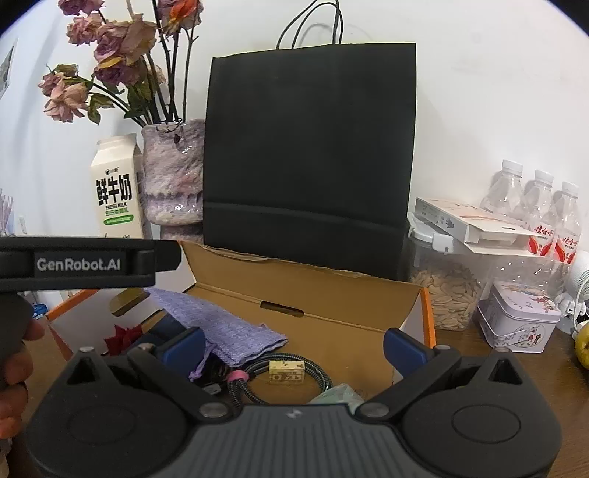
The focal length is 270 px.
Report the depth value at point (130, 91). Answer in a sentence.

Point (130, 91) is at a depth of 291 mm.

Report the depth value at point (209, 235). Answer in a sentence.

Point (209, 235) is at a depth of 355 mm.

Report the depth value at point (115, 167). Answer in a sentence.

Point (115, 167) is at a depth of 311 mm.

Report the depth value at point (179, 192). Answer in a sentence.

Point (179, 192) is at a depth of 337 mm.

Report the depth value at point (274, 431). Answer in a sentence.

Point (274, 431) is at a depth of 49 mm.

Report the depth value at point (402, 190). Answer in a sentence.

Point (402, 190) is at a depth of 250 mm.

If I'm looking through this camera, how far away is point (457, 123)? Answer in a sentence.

The estimated depth of point (457, 123) from the camera is 296 mm.

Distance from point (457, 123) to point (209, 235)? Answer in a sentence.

Measured point to point, point (209, 235) and point (457, 123) are 382 mm apart.

